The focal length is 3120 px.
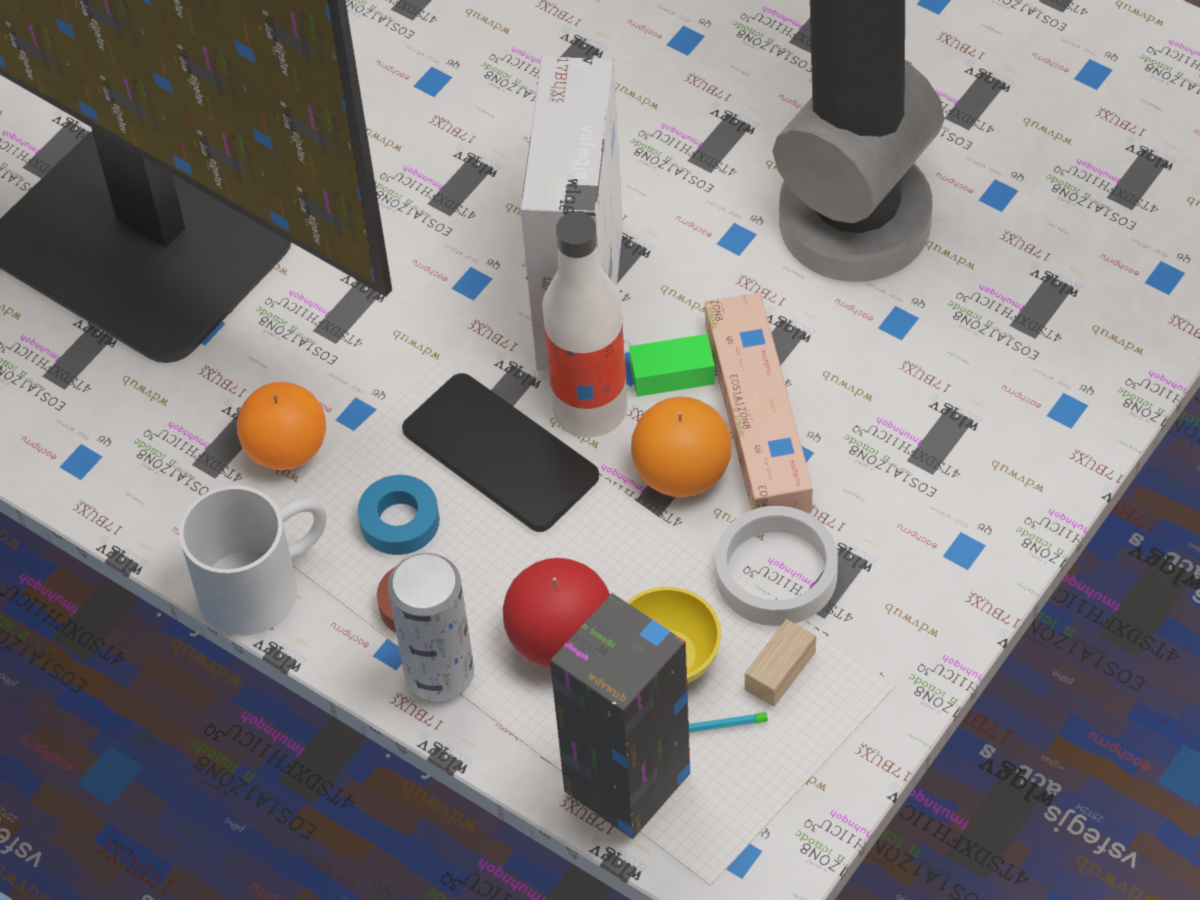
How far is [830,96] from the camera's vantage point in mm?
2401

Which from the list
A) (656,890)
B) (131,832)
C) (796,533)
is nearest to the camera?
(656,890)

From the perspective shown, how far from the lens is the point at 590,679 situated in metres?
2.121

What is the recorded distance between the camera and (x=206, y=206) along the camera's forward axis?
8.538 feet

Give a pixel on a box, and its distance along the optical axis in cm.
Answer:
(570, 172), 235.0 cm

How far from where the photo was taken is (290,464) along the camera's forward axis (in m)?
2.430

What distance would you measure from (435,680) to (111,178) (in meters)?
0.538

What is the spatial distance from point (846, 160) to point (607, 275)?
0.209m

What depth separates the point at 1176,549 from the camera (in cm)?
336.5

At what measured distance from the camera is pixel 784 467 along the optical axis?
240.3 cm

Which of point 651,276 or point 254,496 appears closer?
point 254,496

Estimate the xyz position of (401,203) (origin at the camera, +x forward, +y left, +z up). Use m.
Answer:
(2.608, 0.166, 0.206)

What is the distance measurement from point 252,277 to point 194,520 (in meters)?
0.289

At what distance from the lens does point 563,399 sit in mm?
2436

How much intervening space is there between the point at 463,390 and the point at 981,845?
965mm

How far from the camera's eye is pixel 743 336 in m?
2.474

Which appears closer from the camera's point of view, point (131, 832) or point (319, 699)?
point (319, 699)

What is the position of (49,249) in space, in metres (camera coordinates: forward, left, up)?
(2.584, 0.457, 0.166)
